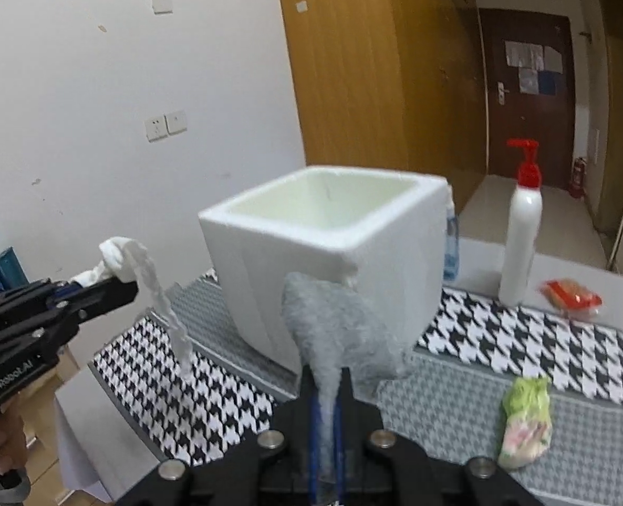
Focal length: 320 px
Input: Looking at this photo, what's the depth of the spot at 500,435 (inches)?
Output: The camera is 8.0 in from the spot at 500,435.
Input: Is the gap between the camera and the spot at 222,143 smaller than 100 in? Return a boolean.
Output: true
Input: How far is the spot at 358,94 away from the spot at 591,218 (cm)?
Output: About 246.3 cm apart.
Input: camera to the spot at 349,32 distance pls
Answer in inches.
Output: Roughly 48.0 in.
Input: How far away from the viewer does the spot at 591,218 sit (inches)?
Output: Its depth is about 82.7 in.
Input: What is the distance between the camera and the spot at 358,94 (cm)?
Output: Around 136.1 cm.
